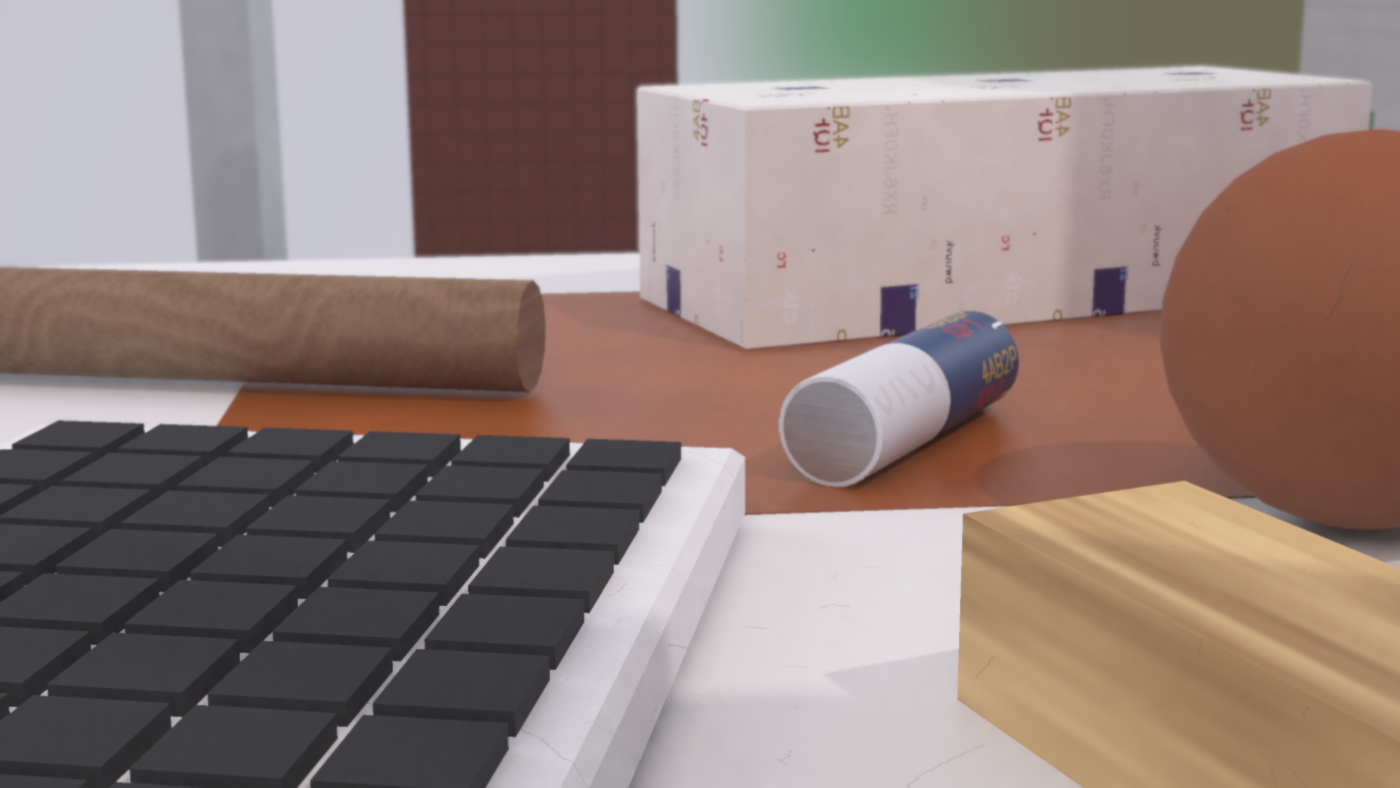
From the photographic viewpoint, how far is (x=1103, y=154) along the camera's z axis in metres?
0.47

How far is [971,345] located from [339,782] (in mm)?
214

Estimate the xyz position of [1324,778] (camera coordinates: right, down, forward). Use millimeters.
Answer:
(61, 37, 175)

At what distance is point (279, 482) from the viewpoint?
28.0 cm

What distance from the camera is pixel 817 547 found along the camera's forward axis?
0.986 ft

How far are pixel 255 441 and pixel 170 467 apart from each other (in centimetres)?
1.8

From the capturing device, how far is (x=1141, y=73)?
0.54 m

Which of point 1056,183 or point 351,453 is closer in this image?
point 351,453

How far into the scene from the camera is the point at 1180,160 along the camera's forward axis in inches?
18.98

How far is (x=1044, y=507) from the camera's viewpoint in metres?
0.23

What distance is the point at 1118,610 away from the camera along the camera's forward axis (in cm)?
20.4

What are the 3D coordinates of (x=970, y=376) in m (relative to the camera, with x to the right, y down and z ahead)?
(0.054, -0.003, 0.361)

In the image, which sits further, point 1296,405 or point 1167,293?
point 1167,293

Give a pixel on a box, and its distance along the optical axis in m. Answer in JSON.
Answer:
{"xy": [947, 192], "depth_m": 0.457}

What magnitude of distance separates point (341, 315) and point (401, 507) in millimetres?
129

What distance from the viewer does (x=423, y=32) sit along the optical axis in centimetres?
189.0

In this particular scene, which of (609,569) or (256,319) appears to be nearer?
(609,569)

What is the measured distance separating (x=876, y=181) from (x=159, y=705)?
285 mm
